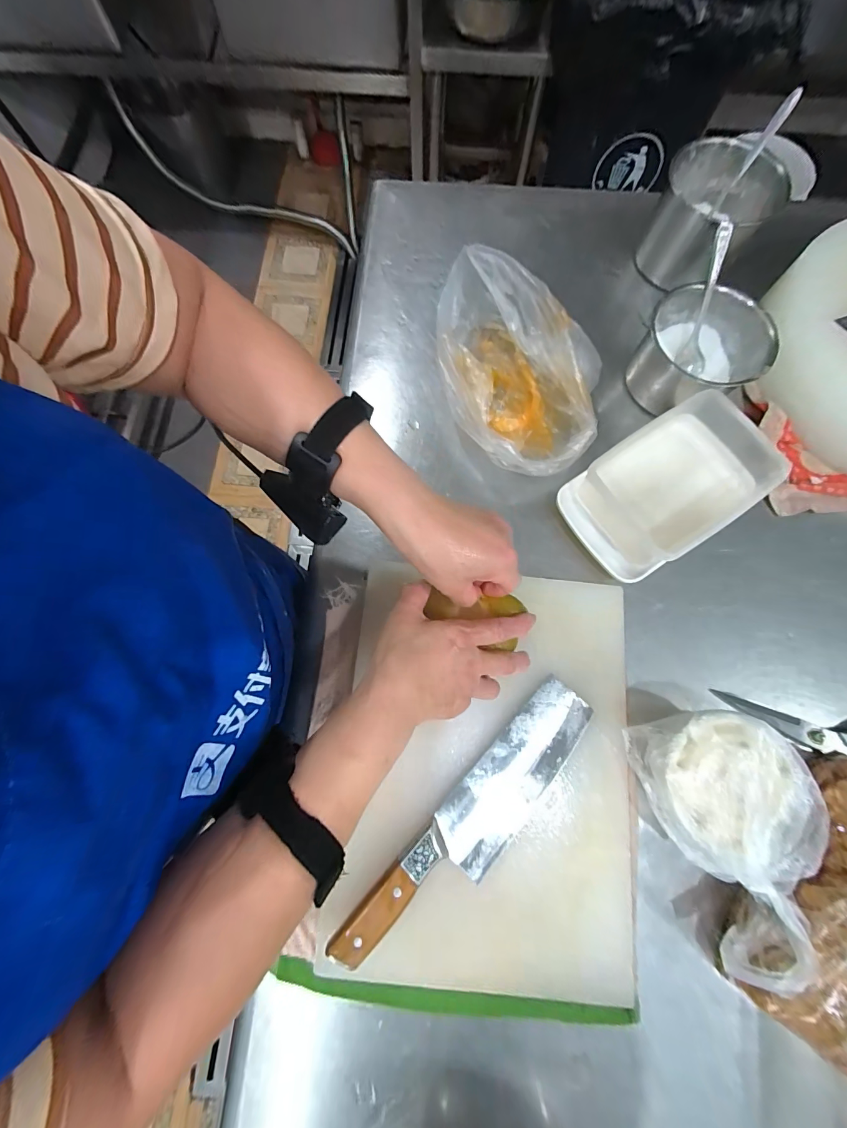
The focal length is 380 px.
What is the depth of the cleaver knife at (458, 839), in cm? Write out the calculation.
Opposite edges: (579, 696), (355, 969)
Real size parallel to the image plane ~ 31.8 cm
Size in pixels = sqrt((579 - 355)**2 + (969 - 696)**2) = 353 px
Depth = focal length * real size / size in pixels = 380 * 31.8 / 353 = 34.2 cm
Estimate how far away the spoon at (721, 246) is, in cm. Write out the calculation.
Opposite edges: (722, 219), (689, 373)
Real size parallel to the image plane ~ 18.4 cm
Size in pixels = sqrt((722 - 689)**2 + (373 - 219)**2) = 157 px
Depth = focal length * real size / size in pixels = 380 * 18.4 / 157 = 44.5 cm
